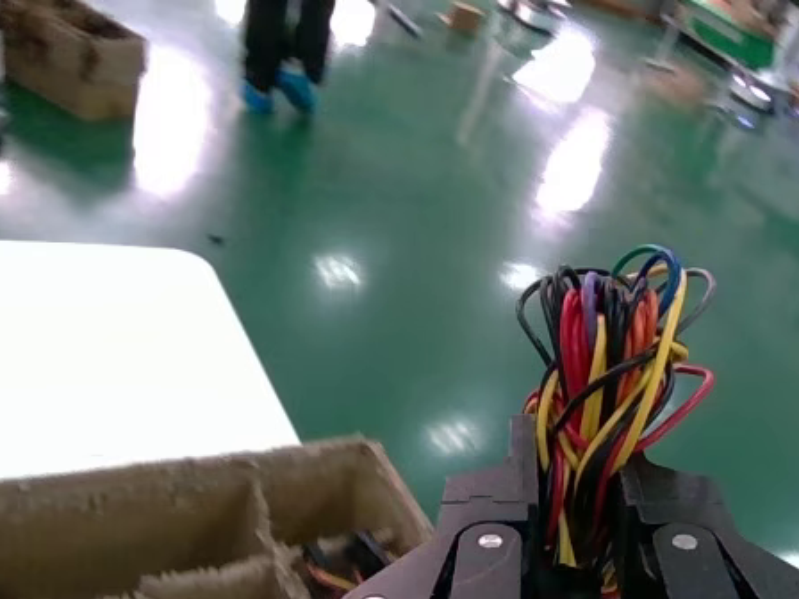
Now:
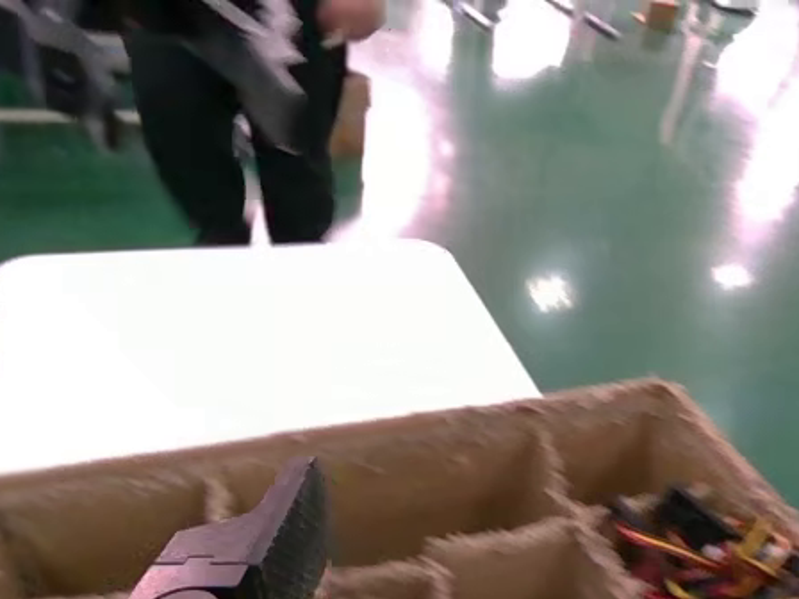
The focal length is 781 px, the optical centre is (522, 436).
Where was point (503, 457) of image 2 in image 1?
[221, 501]
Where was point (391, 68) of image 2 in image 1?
[174, 29]
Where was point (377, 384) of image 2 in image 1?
[123, 398]
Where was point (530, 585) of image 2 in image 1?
out of view
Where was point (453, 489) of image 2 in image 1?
[173, 527]
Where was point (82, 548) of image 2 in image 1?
out of view
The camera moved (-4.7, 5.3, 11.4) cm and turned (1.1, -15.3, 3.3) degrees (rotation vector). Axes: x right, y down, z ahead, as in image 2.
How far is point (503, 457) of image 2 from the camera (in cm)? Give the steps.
In image 1: (221, 501)
Lens distortion: small
With the camera's turn undone = (221, 501) rotated by (-1.1, 15.3, -3.3) degrees = (447, 522)
Shift in y = 522 - 457 = 65 px
Pixels from centre = 522 - 436 = 86 px
Depth = (focal length * move down - pixels from centre * move ahead) / shift = (781 * 5.3 - 86 * 11.4) / 65 = (4139.3 - 980.4) / 65 = 3158.9 / 65 = 48.6 cm
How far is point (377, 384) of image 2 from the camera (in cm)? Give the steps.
In image 1: (123, 398)
Lens distortion: small
With the camera's turn undone = (123, 398) rotated by (-1.1, 15.3, -3.3) degrees = (358, 431)
Shift in y = 431 - 384 = 47 px
Pixels from centre = 431 - 436 = -5 px
Depth = (focal length * move down - pixels from centre * move ahead) / shift = (781 * 5.3 - (-5) * 11.4) / 47 = (4139.3 - (-57)) / 47 = 4196.3 / 47 = 89.3 cm
